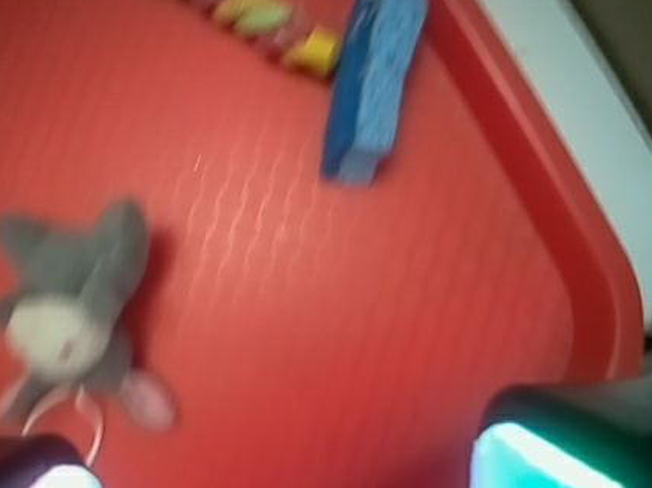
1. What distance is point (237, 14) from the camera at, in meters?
0.189
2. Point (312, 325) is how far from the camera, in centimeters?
18.7
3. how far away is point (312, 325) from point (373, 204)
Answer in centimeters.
5.0
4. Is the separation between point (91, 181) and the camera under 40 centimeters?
yes
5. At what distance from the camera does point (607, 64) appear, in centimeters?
20.9
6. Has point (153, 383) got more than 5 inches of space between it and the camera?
yes
